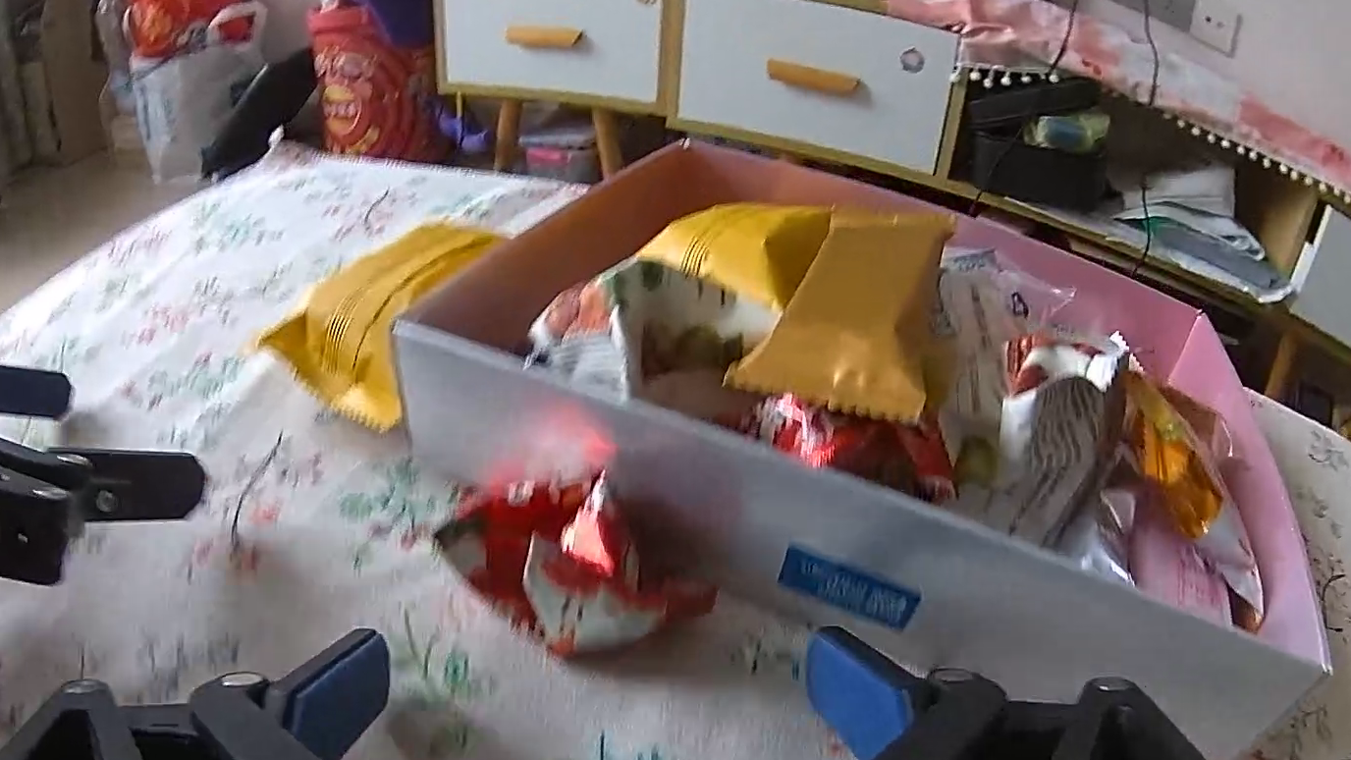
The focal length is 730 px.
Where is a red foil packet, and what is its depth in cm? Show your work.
Location: (551, 555)
Edge pixels: (499, 492), (641, 637)
Span in the image = √((641 − 499)² + (637 − 492)²) = 203 px
Actual span ≈ 4.3 cm
Distance from the camera = focal length × actual span / span in the image = 730 × 4.3 / 203 = 15.5 cm
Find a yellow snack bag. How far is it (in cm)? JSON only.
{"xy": [333, 342], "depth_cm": 21.3}
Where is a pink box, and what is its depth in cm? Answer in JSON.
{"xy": [824, 546], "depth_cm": 14.9}
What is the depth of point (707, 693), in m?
0.154
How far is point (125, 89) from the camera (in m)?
1.260
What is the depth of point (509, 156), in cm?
111.1
